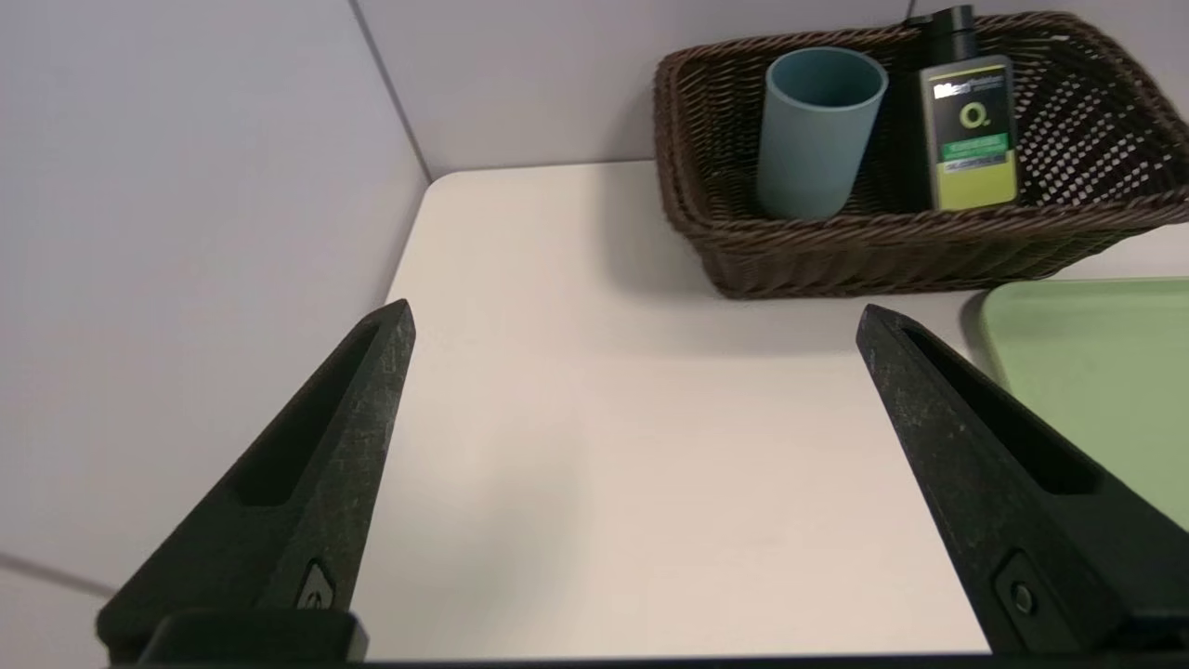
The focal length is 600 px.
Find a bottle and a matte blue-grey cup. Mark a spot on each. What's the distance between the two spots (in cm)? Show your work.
Bottle: pixel (968, 100), depth ≈ 38.9 cm
Matte blue-grey cup: pixel (828, 82), depth ≈ 41.1 cm
Difference across the image ≈ 8.7 cm
Depth difference = 41.1 - 38.9 = 2.2 cm
Straight-line distance = √(difference across the image² + depth difference²) = √(8.7² + 2.2²) = 9.0 cm
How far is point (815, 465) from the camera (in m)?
0.352
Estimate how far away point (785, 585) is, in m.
0.314
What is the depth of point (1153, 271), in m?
0.400
